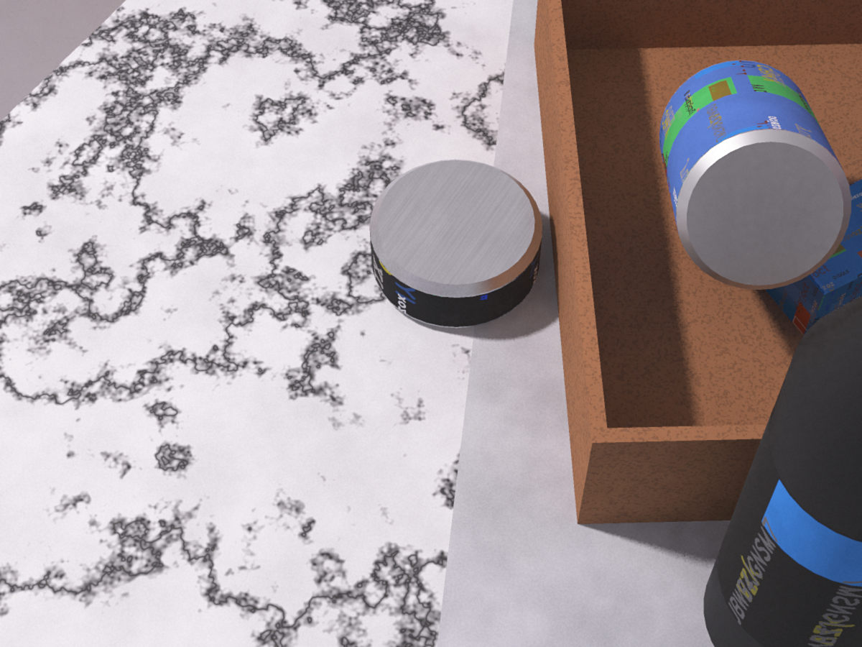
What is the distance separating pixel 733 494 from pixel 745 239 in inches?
4.41

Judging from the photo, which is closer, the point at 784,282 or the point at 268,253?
the point at 784,282

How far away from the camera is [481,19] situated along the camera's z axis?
0.835 m

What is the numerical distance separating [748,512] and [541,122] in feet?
1.012

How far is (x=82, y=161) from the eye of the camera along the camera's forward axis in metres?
0.776

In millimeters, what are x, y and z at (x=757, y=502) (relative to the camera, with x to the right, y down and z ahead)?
(119, 65, 528)

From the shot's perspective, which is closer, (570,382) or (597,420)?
(597,420)

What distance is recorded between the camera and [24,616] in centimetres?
63.2

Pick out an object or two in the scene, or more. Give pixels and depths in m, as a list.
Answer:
- can [752, 177]: 0.610 m

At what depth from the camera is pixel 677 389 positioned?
2.269 ft

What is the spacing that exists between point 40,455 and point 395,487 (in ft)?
0.548

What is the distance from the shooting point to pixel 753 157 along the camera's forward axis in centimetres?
60.6

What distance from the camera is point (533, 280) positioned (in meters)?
0.720

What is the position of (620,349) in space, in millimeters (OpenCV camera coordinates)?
(92, 13, 704)

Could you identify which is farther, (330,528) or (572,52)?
(572,52)

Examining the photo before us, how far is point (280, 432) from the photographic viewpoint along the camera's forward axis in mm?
683

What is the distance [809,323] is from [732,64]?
129 millimetres

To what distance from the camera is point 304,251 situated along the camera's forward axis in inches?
29.23
